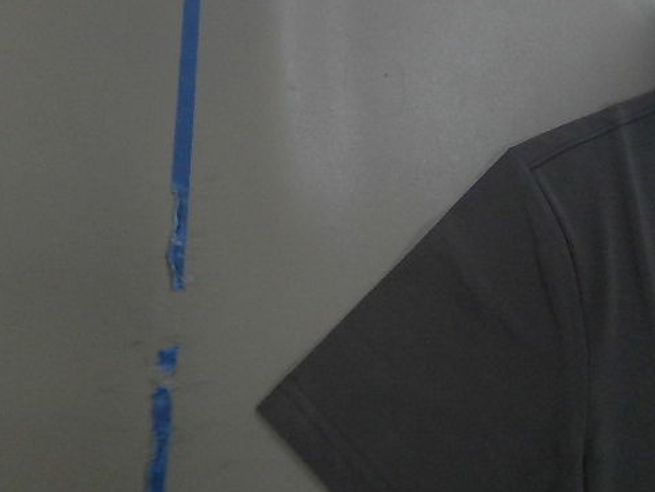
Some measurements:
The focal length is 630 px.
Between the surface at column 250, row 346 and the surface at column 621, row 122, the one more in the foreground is the surface at column 250, row 346.
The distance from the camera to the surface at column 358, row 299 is 35.7 cm.
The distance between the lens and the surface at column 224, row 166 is 36.5 cm.
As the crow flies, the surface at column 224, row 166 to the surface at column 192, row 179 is 2.0 cm.
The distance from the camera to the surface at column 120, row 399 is 31.4 cm.
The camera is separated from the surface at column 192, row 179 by 35.9 cm.
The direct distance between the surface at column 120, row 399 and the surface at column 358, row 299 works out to 13.7 cm.
